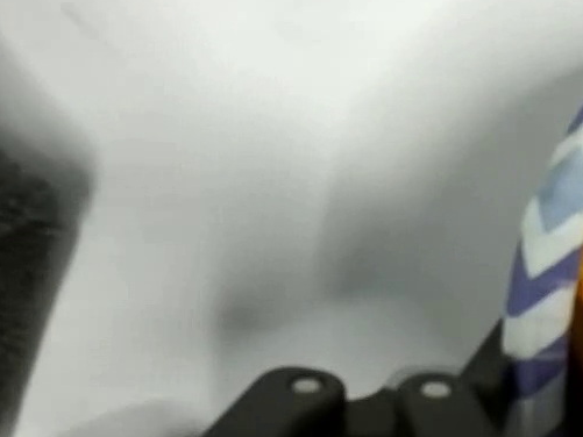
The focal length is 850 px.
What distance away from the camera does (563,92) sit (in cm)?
20.0

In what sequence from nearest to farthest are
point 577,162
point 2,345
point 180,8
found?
point 577,162, point 2,345, point 180,8

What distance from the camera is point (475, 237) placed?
0.20 meters

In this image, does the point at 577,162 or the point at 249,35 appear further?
the point at 249,35

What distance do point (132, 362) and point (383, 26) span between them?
3.69 inches

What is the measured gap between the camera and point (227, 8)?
187 millimetres

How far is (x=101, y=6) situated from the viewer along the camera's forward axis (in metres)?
0.18

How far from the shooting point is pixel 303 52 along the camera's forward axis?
0.19 meters

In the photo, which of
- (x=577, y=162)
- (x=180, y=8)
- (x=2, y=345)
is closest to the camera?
(x=577, y=162)

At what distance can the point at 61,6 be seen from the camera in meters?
0.18

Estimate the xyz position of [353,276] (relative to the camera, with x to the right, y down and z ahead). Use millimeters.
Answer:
(14, 13, 197)

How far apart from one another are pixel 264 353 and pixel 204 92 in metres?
0.06

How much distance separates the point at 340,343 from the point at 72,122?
76 mm

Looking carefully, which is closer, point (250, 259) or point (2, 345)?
point (2, 345)

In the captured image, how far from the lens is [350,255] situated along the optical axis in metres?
0.20

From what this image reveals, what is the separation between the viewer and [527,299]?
131 mm

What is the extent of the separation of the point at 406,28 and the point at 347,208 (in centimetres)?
4.3

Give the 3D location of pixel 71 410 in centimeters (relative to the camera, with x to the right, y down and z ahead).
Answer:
(-4.8, 4.3, 19.2)

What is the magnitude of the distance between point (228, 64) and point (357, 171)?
37 mm

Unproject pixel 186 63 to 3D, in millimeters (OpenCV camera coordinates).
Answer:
(-22, -33, 187)

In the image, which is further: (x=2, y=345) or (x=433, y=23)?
(x=433, y=23)

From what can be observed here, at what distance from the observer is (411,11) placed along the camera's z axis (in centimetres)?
19.3

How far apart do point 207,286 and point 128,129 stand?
3.8 cm
